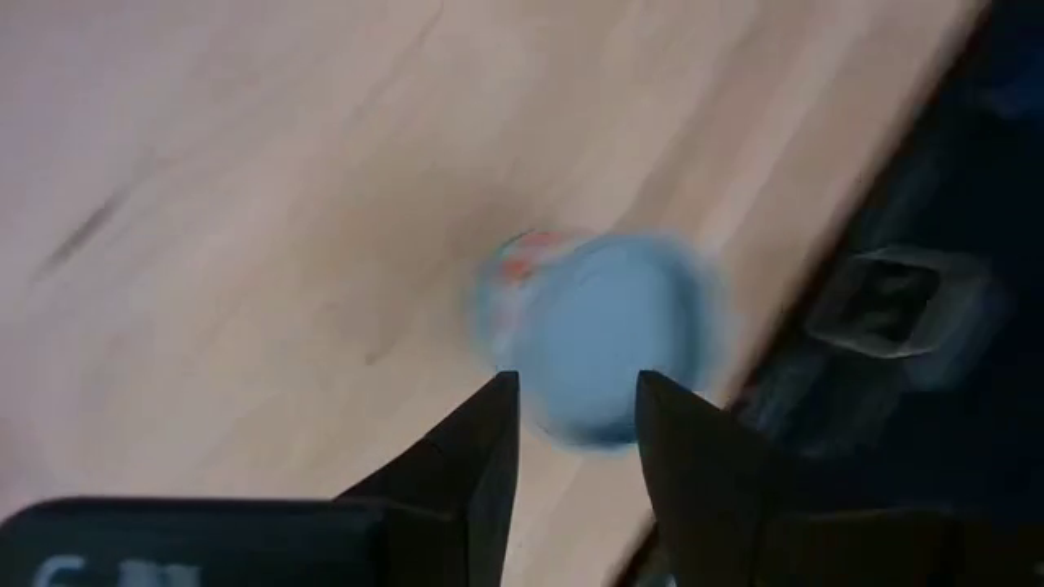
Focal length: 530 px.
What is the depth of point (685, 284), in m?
0.16
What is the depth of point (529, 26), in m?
0.18
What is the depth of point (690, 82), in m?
0.21
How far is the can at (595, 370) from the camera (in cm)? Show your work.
Actual span ≈ 6.2 cm
Edges: (592, 447), (602, 235)
Span in the image = √((602 − 592)² + (447 − 235)²) = 212 px
Depth = focal length × actual span ÷ span in the image = 530 × 6.2 ÷ 212 = 15.5 cm
